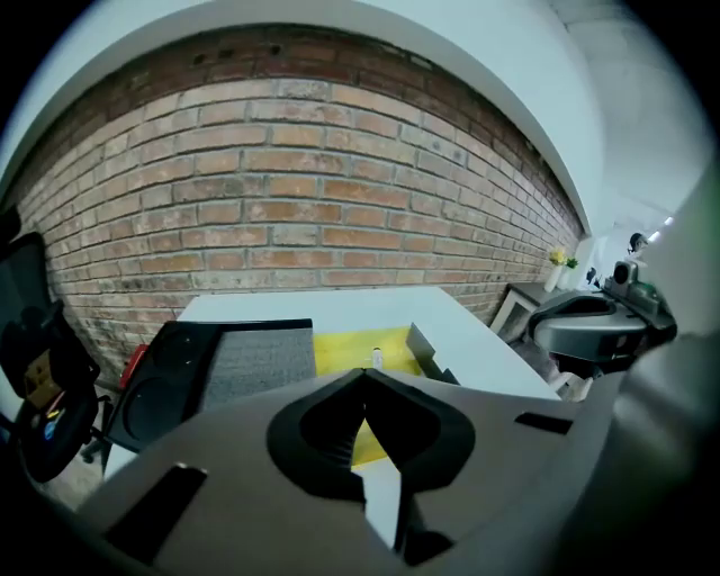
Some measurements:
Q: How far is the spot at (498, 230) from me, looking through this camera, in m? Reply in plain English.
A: The spot at (498, 230) appears at a camera distance of 0.583 metres.
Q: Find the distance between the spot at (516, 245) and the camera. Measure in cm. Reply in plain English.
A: The estimated depth of the spot at (516, 245) from the camera is 67.5 centimetres.
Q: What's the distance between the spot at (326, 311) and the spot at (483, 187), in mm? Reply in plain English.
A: The distance from the spot at (326, 311) to the spot at (483, 187) is 657 millimetres.
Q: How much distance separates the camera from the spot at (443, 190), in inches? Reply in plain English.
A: The z-distance from the camera to the spot at (443, 190) is 17.4 inches.
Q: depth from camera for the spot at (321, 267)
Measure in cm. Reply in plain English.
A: The spot at (321, 267) lies at roughly 45.2 centimetres from the camera.
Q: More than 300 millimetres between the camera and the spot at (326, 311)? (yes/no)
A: yes
